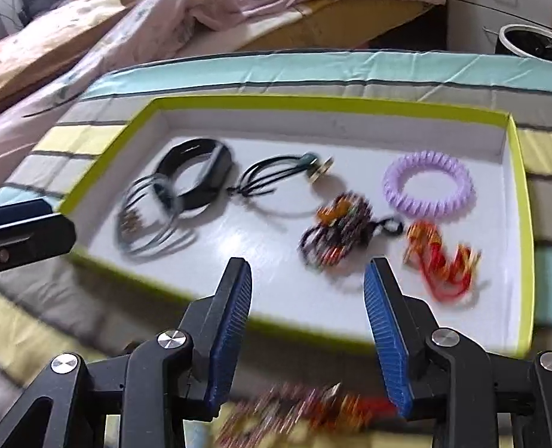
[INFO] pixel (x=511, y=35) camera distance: 758 millimetres.
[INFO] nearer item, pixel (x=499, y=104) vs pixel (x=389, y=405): Pixel (x=389, y=405).
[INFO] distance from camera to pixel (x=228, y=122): 283 millimetres.
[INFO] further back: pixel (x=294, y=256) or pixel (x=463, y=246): Pixel (x=294, y=256).
